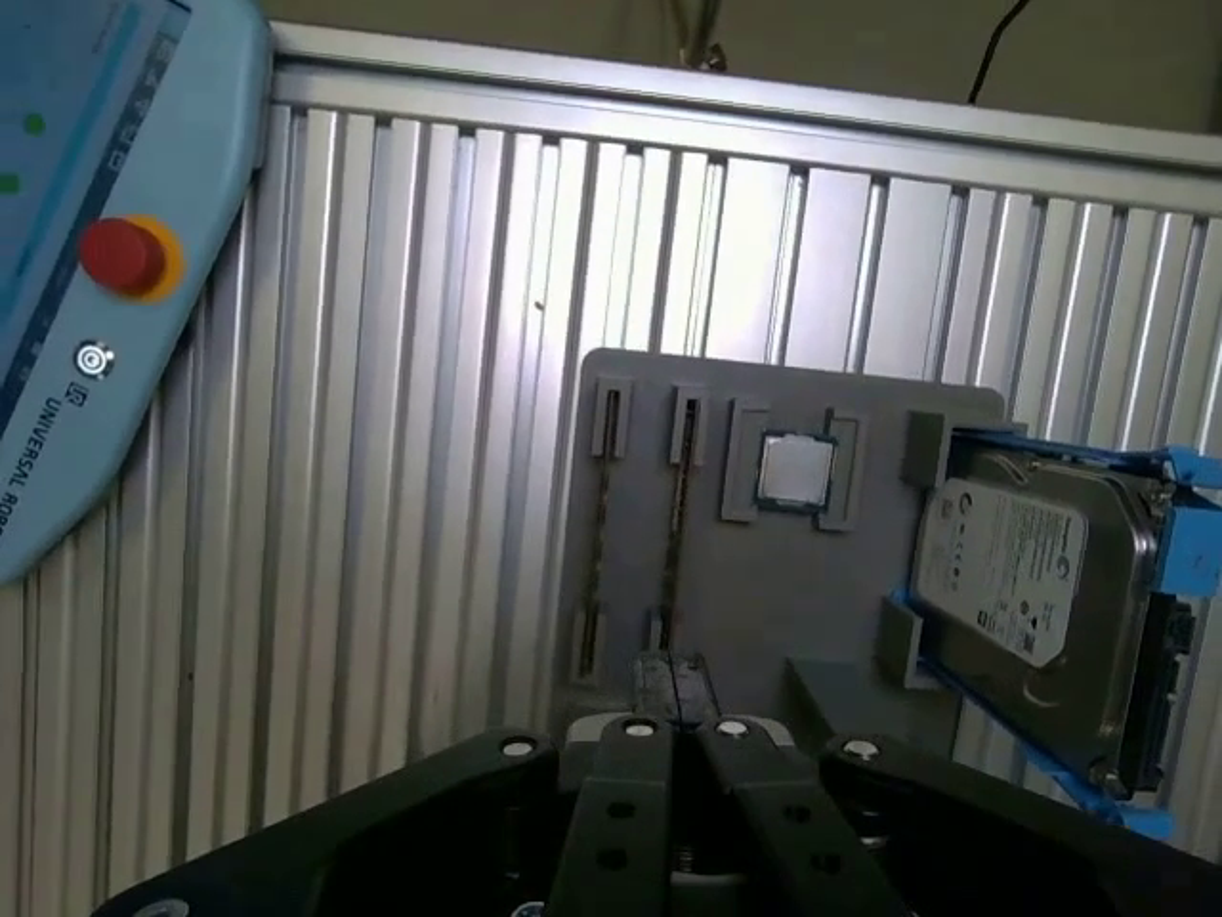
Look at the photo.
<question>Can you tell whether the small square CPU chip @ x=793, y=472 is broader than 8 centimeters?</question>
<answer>No.</answer>
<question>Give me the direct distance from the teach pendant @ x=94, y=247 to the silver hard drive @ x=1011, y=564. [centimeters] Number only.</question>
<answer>39.0</answer>
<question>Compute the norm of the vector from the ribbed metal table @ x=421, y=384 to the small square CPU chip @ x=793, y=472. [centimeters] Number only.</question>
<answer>18.4</answer>
